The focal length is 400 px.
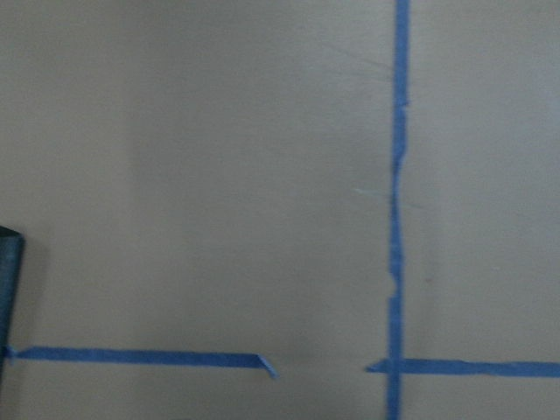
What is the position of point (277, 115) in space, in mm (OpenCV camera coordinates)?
(-2, -68, 295)

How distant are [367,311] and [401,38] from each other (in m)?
0.198

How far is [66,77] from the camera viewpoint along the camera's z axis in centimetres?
30.1

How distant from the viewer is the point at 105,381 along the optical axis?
0.926ft

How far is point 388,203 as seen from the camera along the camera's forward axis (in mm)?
284

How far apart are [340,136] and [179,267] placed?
148mm

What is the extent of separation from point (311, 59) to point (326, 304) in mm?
177

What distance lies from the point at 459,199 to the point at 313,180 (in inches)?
4.03

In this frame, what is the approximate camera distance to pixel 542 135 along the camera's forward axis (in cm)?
28.4

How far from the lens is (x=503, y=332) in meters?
0.273

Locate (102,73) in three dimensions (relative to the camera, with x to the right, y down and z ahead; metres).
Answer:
(-0.132, -0.101, 0.300)

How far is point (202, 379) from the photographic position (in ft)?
0.919

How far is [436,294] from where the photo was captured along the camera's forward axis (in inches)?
10.92

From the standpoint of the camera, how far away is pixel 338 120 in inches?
11.50

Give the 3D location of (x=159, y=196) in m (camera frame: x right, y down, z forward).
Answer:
(-0.087, -0.009, 0.289)

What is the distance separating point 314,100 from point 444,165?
4.08 inches

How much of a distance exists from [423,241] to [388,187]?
0.044 meters

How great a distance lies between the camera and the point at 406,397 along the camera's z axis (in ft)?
0.892
